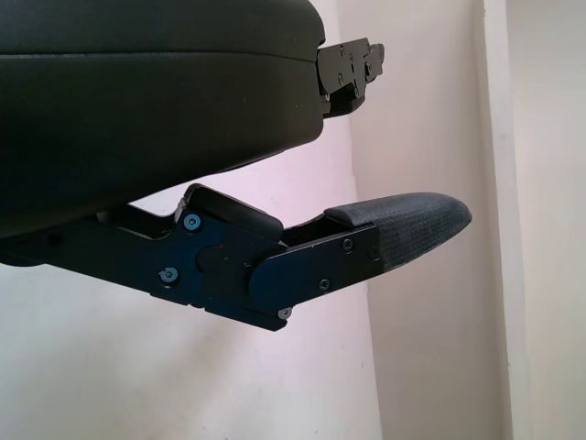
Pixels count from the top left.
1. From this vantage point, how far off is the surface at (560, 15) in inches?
22.2
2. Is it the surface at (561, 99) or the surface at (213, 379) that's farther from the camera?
surface at (561, 99)
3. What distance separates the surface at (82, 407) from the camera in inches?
7.2
